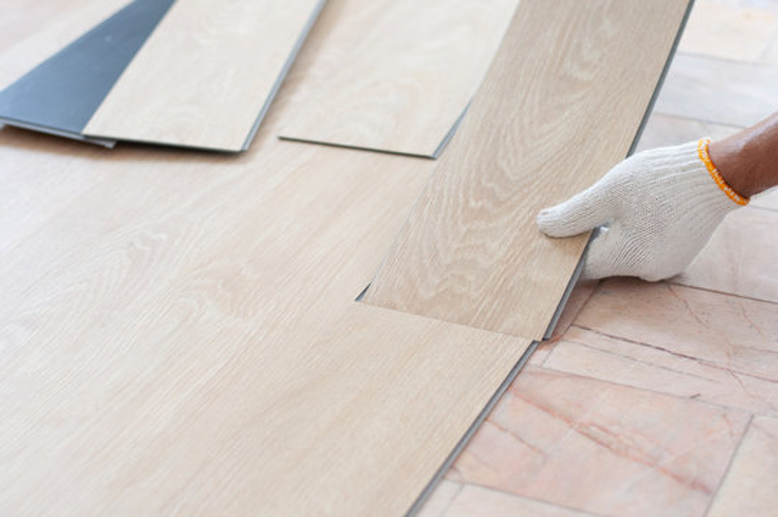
Please give distance of the point at (616,414) from the white work glove seen at (645,214). (in centimetres) Return JSON. -> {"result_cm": 18.5}
How far is the point at (661,405) located from the point at (305,329), in centimetres? Return JSON. -> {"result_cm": 30.0}
I'd like the distance from the camera to the white work glove. (in centimetres) Return JSON. -> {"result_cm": 106.3}
what is distance of the point at (305,329) to the camera
(in centimetres) Return JSON. -> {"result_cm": 105.7}
How far does the camera sit from the point at (661,405), in centimetres? Return JSON. -> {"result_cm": 98.3}
What's the camera's distance to the point at (616,414), in centimetres? Return JSON. -> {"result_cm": 97.9}
Depth to the point at (349,332), please. (in centimetres) Return JSON. -> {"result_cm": 105.0}
